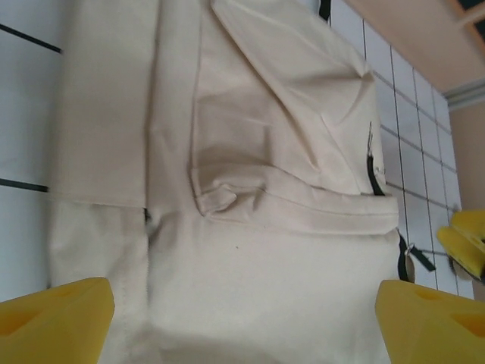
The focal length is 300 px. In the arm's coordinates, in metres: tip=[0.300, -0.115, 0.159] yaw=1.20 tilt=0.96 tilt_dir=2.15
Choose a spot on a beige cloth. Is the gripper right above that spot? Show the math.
Beige cloth: at (270, 254)
Spot straight below the gripper: (121, 279)
Gap right in the picture ≈ 0.104 m
Gap up in the picture ≈ 0.016 m
Picture right, in the arm's axes = (cos(yaw), sin(yaw)) = (cos(1.20), sin(1.20)) = (0.362, 0.932)
Picture up, in the arm's axes = (-sin(yaw), cos(yaw)) = (-0.932, 0.362)
Move = gap right * picture right + gap up * picture up = 0.104 * (0.362, 0.932) + 0.016 * (-0.932, 0.362) = (0.023, 0.103) m
New position = tip + move = (0.300, -0.115) + (0.023, 0.103) = (0.323, -0.012) m
Distance to move = sqrt(0.023^2 + 0.103^2) = 0.106 m
Lined up (within 0.02 m)? 0.106 >= 0.02, so no
